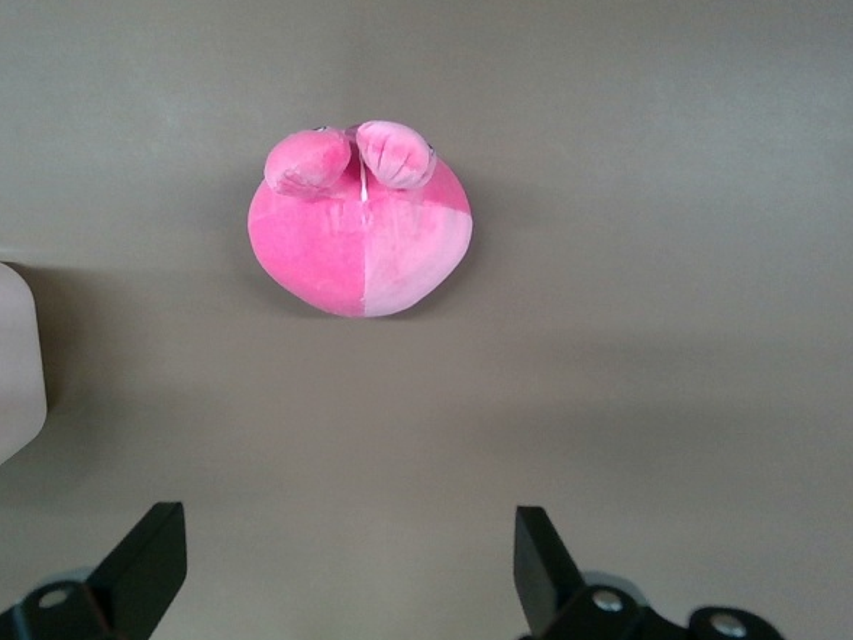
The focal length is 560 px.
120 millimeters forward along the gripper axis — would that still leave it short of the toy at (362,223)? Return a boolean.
True
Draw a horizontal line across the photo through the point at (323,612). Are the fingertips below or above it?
Above
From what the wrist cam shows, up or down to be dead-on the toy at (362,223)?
up
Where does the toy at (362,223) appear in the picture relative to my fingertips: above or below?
Above
